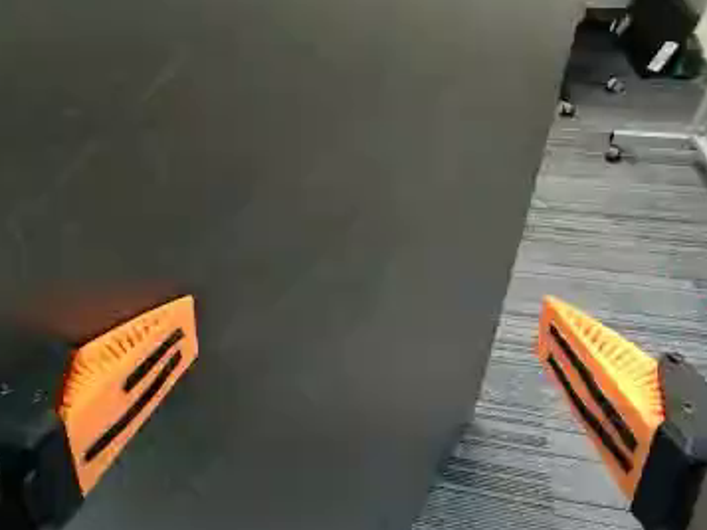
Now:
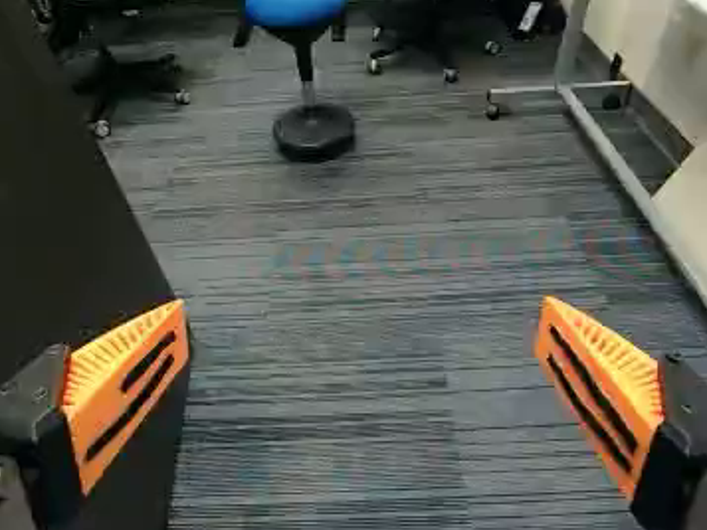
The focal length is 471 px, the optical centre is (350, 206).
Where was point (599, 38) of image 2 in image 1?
out of view
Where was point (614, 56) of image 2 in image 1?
out of view
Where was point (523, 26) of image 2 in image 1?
[653, 66]
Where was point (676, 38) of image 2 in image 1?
out of view
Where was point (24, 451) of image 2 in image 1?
on the gripper
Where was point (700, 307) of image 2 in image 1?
out of view
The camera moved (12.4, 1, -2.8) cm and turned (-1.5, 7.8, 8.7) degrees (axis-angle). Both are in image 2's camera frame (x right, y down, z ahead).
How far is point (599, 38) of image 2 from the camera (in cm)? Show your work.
In image 1: out of view, so can't triangulate
Depth by eye ≈ 210.5 cm
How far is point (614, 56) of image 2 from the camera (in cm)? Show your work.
In image 1: out of view, so can't triangulate
Depth by eye ≈ 197.9 cm
